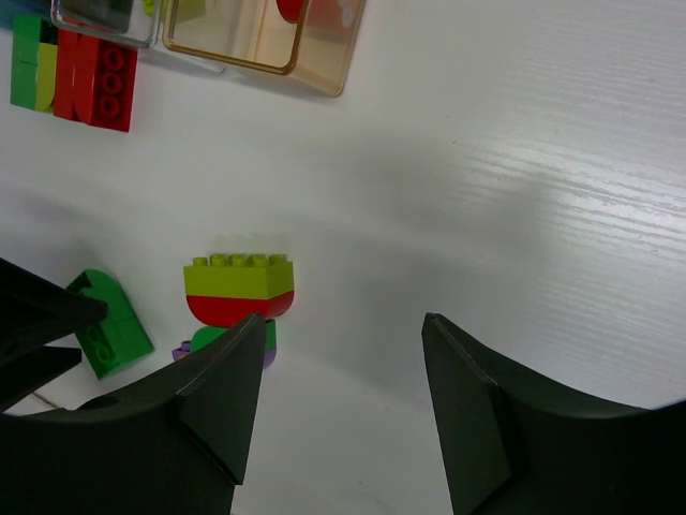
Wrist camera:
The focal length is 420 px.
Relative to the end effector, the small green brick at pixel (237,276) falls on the left.
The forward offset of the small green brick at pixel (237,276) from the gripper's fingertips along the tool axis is 8.0 cm.
